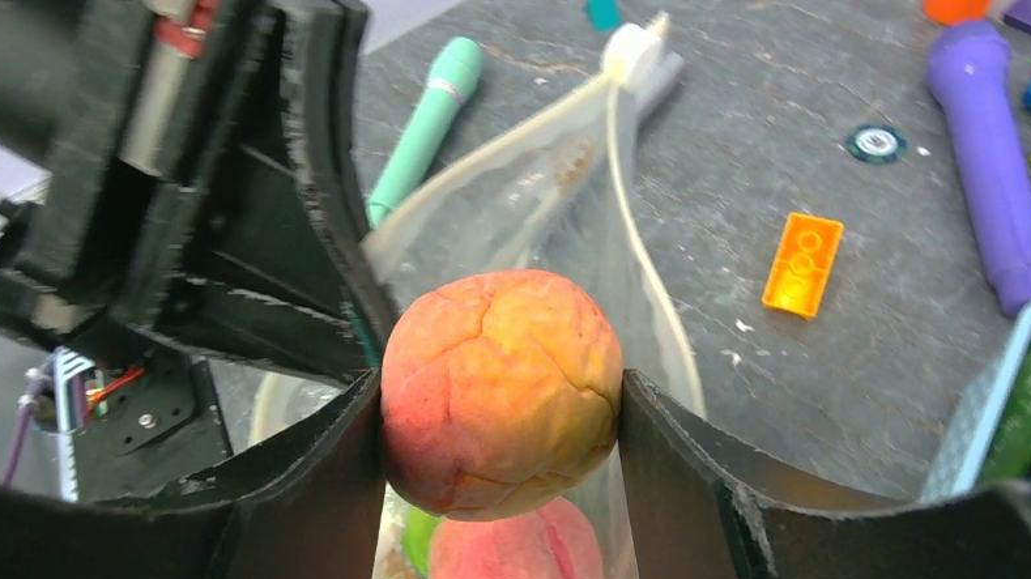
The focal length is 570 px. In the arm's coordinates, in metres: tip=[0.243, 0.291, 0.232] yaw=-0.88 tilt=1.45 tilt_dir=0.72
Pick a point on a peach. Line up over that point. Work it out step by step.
Peach: pixel (501, 375)
Going straight down, the gripper lands at: (506, 379)
Gap right in the picture ≈ 0.006 m
Gap up in the picture ≈ -0.014 m
Picture right, in the arm's axes = (cos(yaw), sin(yaw)) = (cos(-0.88), sin(-0.88)) = (0.637, -0.771)
Picture up, in the arm's axes = (-sin(yaw), cos(yaw)) = (0.771, 0.637)
Move = gap right * picture right + gap up * picture up = 0.006 * (0.637, -0.771) + (-0.014) * (0.771, 0.637) = (-0.007, -0.014) m
New position = tip + move = (0.243, 0.291) + (-0.007, -0.014) = (0.236, 0.277) m
Distance to move = sqrt((-0.007)^2 + (-0.014)^2) = 0.016 m
Already lined up (within 0.02 m)? 0.016 < 0.02, so yes
